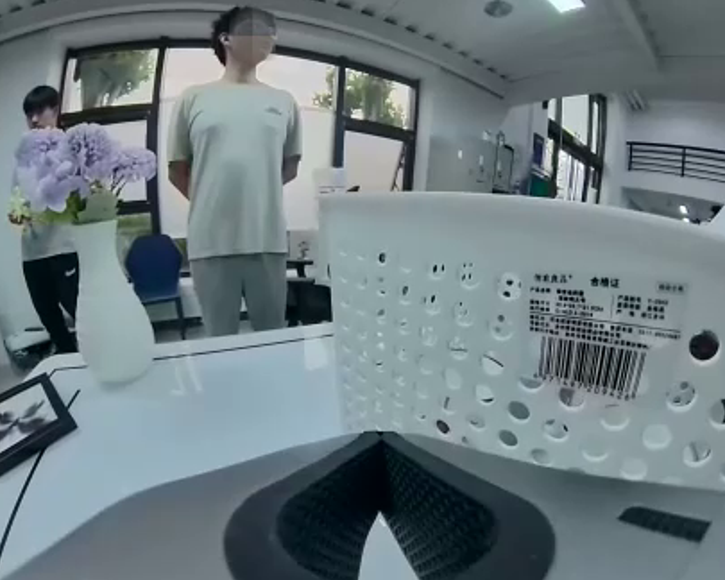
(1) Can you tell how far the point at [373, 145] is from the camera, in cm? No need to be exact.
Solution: About 275 cm.
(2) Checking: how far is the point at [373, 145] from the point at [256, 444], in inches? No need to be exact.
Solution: About 120 in.
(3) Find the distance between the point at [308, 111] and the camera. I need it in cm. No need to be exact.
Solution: About 237 cm.
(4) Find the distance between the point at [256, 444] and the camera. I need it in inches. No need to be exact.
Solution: About 9 in.
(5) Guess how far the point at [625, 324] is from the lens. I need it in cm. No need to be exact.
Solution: About 6 cm.
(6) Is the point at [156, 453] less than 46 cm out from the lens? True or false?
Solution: True.
